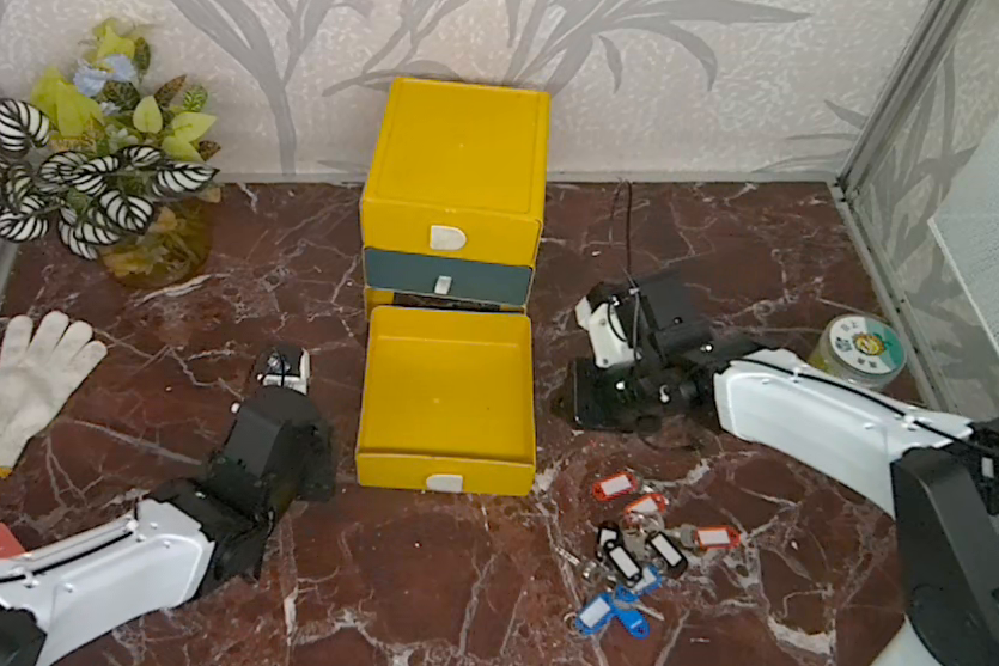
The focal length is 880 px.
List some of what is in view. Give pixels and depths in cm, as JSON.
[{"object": "white work glove", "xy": [42, 362], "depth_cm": 103.6}, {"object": "artificial potted plant", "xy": [110, 159], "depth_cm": 87.9}]
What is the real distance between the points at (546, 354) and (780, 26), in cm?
50.3
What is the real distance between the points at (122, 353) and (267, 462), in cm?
43.5
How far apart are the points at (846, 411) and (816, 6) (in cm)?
68.4
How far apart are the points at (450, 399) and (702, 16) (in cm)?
56.1
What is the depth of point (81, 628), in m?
0.518
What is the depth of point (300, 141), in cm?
122.4
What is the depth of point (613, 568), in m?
0.882
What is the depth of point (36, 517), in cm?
91.6
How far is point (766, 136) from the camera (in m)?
1.233
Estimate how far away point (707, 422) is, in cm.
68.3
